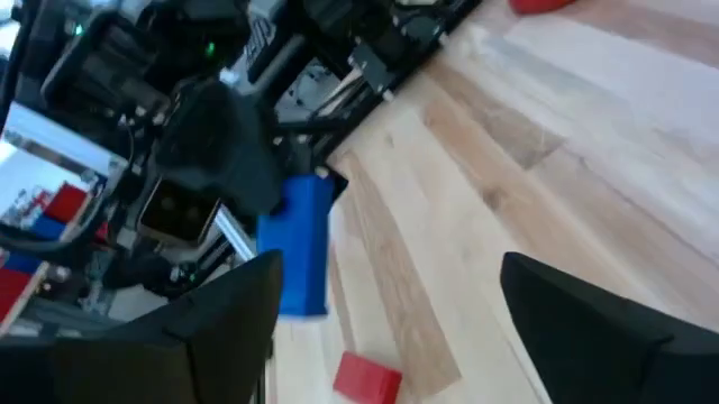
- Given the blue block @ (293, 231), is the red block @ (367, 382) down or up from it in the picture?
[A] up [B] down
- [B]
- gripper left of the blue block @ (293, 231)?
[A] No [B] Yes
- [A]
- hey, quick one: if someone slid the red block @ (367, 382) over to the blue block @ (293, 231), would it be getting closer to the camera or farther from it?
[A] closer [B] farther
- [A]
